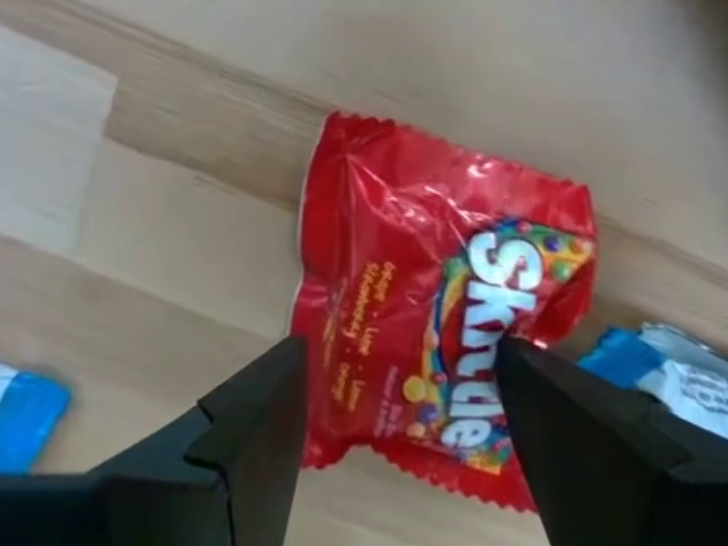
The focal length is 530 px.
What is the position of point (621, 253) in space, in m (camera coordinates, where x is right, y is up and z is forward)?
(0.058, 0.004, 0.117)

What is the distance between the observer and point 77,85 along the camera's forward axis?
10.9cm

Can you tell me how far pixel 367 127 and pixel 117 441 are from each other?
0.336ft

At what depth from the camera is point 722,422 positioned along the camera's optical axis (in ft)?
0.371

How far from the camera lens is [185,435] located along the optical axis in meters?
0.066

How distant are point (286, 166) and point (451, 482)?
0.259ft

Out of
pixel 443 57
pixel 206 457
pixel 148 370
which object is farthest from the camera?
pixel 148 370

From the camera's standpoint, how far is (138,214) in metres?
0.117

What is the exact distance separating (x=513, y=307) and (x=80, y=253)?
9.6 centimetres

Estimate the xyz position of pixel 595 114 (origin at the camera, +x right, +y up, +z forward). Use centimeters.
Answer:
(4.8, 3.3, 10.8)

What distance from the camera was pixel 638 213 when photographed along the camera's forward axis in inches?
4.49

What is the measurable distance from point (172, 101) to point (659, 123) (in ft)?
0.331

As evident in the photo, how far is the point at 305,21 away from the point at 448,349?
7.1cm

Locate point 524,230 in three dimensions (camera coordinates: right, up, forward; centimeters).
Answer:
(3.2, 0.8, 10.4)

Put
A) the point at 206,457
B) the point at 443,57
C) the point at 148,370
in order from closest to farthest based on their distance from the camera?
the point at 206,457 < the point at 443,57 < the point at 148,370

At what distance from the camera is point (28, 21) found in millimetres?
105

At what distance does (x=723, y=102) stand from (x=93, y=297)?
0.473 ft

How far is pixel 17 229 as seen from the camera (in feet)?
0.391

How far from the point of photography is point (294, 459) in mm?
91

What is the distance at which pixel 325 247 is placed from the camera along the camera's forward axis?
0.370 feet

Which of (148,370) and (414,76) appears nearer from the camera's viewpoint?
(414,76)

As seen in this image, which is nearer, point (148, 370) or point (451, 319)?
point (451, 319)
